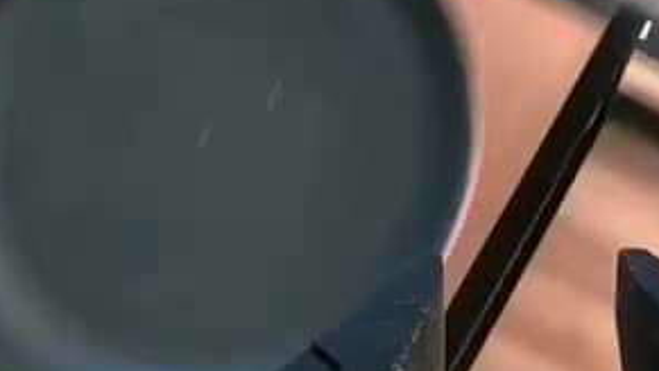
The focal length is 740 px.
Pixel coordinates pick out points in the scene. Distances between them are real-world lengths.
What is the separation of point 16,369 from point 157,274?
5.0 centimetres

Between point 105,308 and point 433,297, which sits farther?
point 105,308

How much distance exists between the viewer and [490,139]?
28.3 centimetres

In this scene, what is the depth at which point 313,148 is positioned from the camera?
26.1 centimetres

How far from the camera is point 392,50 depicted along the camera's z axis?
0.834ft

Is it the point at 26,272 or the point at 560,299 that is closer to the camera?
the point at 26,272

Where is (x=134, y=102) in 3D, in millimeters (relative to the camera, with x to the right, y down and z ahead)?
(-70, -31, 286)

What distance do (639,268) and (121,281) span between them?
0.206m

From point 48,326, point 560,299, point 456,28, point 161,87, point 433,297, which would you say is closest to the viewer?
point 433,297

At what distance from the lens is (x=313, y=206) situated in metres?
0.254

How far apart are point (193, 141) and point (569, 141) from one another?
134 mm

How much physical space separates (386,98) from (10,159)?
14.0cm

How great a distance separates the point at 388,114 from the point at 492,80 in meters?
0.062

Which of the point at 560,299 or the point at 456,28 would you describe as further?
the point at 560,299

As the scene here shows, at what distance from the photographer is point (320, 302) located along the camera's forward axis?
0.779 feet

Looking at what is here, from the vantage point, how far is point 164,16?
0.291 meters

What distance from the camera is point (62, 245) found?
0.909ft

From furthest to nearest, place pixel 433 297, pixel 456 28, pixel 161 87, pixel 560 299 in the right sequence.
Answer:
pixel 560 299, pixel 161 87, pixel 456 28, pixel 433 297

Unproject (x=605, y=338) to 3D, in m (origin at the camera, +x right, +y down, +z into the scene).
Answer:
(0.155, 0.086, 0.396)

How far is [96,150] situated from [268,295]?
0.088 m

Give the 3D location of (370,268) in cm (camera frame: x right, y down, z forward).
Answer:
(1.4, 2.6, 23.3)

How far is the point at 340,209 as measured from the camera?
0.816ft

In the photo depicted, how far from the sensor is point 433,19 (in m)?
0.245
